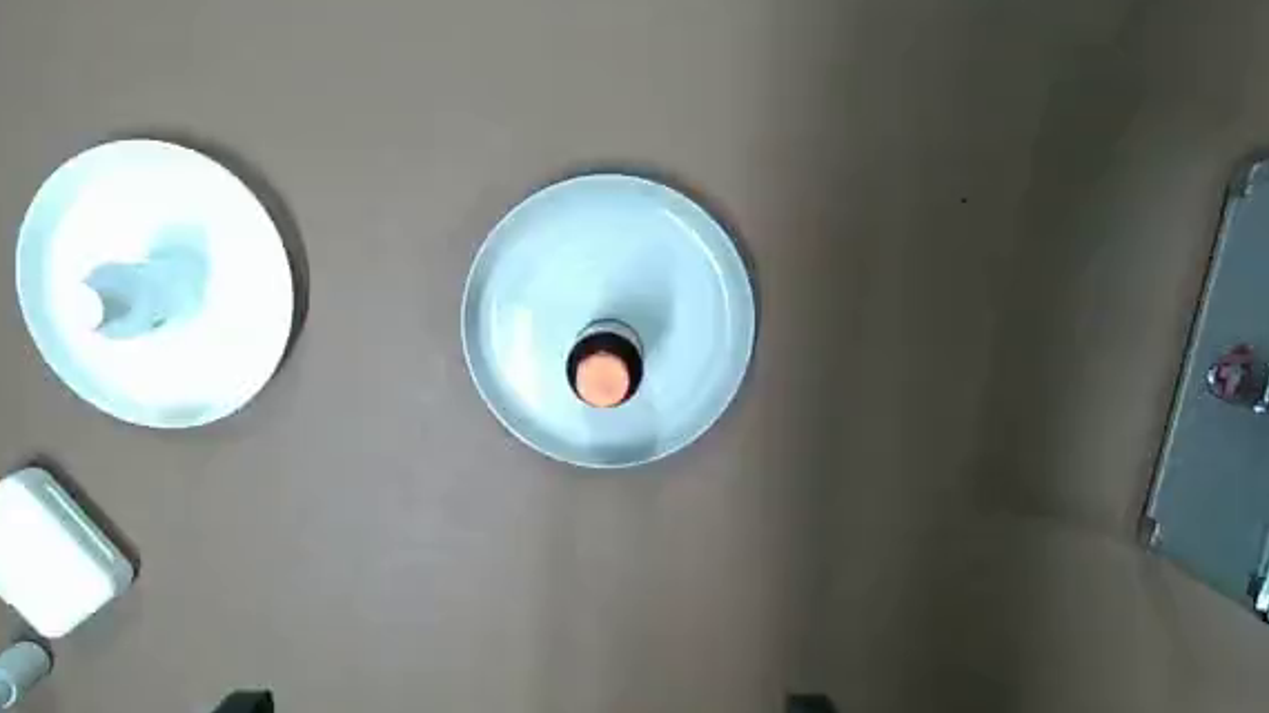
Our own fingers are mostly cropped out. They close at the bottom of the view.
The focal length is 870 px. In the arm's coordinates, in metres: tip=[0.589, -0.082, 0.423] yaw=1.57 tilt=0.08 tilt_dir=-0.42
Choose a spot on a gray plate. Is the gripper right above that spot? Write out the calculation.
Gray plate: at (691, 250)
Spot straight below the gripper: (595, 403)
Gap right in the picture ≈ 0.057 m
Gap up in the picture ≈ 0.081 m
Picture right, in the arm's axes = (cos(yaw), sin(yaw)) = (cos(1.57), sin(1.57)) = (0.001, 1.000)
Picture up, in the arm's axes = (-sin(yaw), cos(yaw)) = (-1.000, 0.001)
Move = gap right × picture right + gap up × picture up = 0.057 × (0.001, 1.000) + 0.081 × (-1.000, 0.001) = (-0.081, 0.057) m
Target = tip + move = (0.589, -0.082) + (-0.081, 0.057) = (0.508, -0.025) m
Distance to move = √((-0.081)² + 0.057²) = 0.099 m
Lined up (within 0.02 m)? 0.099 ≥ 0.02, so no
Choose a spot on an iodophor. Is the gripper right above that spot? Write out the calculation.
Iodophor: at (606, 366)
Spot straight below the gripper: (595, 403)
Gap right in the picture ≈ 0.006 m
Gap up in the picture ≈ 0.020 m
Picture right, in the arm's axes = (cos(yaw), sin(yaw)) = (cos(1.57), sin(1.57)) = (0.001, 1.000)
Picture up, in the arm's axes = (-sin(yaw), cos(yaw)) = (-1.000, 0.001)
Move = gap right × picture right + gap up × picture up = 0.006 × (0.001, 1.000) + 0.020 × (-1.000, 0.001) = (-0.020, 0.006) m
Target = tip + move = (0.589, -0.082) + (-0.020, 0.006) = (0.569, -0.076) m
Distance to move = √((-0.020)² + 0.006²) = 0.021 m
Lined up (within 0.02 m)? 0.021 ≥ 0.02, so no
